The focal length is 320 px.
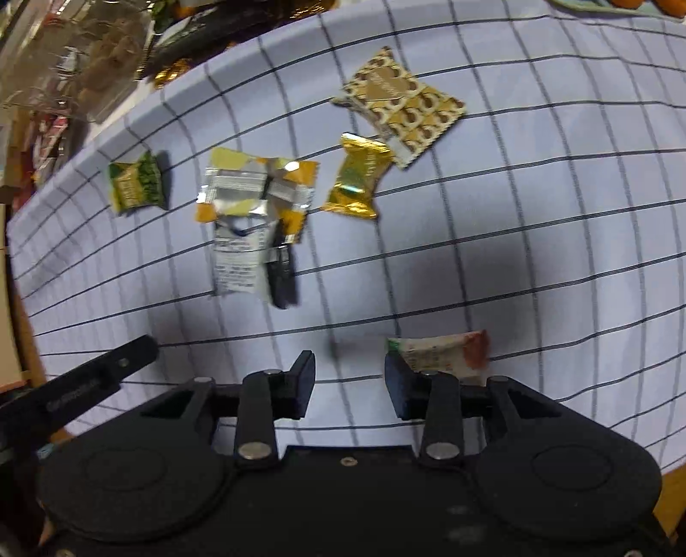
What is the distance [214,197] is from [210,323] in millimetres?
92

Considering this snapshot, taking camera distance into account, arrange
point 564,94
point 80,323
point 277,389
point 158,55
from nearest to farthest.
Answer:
point 277,389 < point 564,94 < point 158,55 < point 80,323

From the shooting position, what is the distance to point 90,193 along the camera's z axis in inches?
8.89

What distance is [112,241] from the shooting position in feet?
0.812

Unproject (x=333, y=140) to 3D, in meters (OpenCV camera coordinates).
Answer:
(-0.010, -0.086, 0.184)

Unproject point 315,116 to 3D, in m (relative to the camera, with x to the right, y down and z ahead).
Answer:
(-0.023, -0.105, 0.186)

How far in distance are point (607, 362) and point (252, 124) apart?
0.933ft

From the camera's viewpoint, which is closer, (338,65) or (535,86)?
(535,86)

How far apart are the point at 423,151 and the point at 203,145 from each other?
159mm

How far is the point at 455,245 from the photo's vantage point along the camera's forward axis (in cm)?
17.1

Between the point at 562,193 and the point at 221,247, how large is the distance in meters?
0.205

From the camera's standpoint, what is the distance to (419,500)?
0.142ft

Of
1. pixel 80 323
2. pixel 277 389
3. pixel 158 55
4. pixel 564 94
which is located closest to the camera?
pixel 277 389

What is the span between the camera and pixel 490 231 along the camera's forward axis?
16.5cm

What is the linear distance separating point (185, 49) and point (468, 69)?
213 millimetres

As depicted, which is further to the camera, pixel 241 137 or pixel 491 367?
pixel 241 137

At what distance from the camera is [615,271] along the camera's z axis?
5.66 inches

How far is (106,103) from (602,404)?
0.514 meters

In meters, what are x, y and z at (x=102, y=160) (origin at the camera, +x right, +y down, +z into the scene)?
(-0.216, -0.104, 0.201)

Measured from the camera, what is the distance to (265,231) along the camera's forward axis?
0.177 metres

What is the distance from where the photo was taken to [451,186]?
169mm

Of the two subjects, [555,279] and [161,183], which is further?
[161,183]

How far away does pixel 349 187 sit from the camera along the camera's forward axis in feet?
0.548
